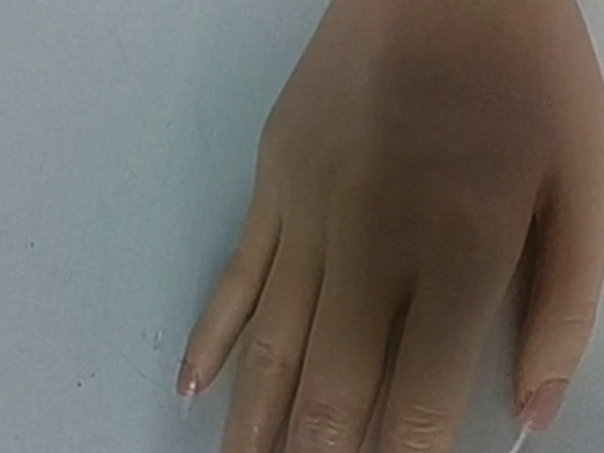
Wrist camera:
Operator: what depth is pixel (225, 275) at
A rough figure will do.
Robot: 157 mm
Operator: Pixel (563, 209) or pixel (142, 261): which one is nearer the camera?
Robot: pixel (563, 209)
Operator: Has pixel (301, 216) got more than 100 mm of space between it and the camera?
Robot: yes
